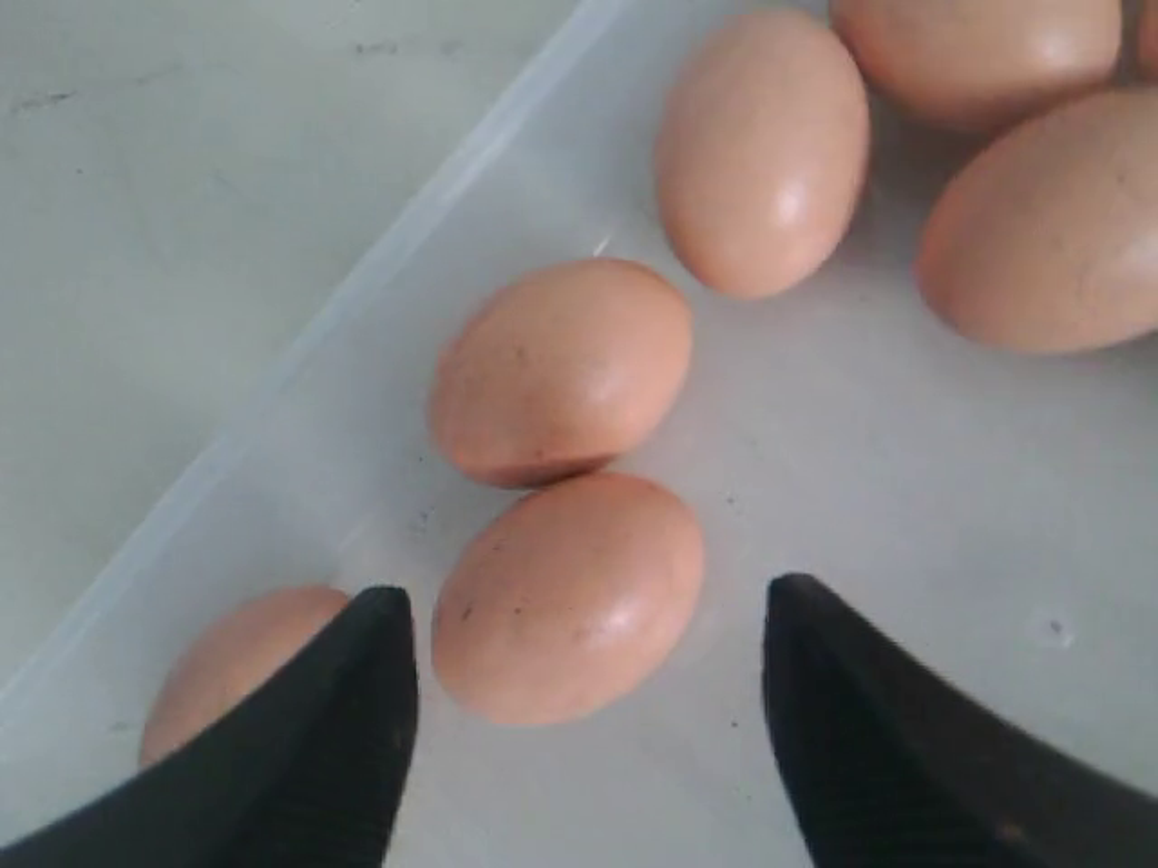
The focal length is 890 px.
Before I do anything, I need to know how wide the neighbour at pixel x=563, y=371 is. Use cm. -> I'd say 5.5 centimetres.
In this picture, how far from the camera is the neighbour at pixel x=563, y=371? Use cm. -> Roughly 16.4 centimetres.
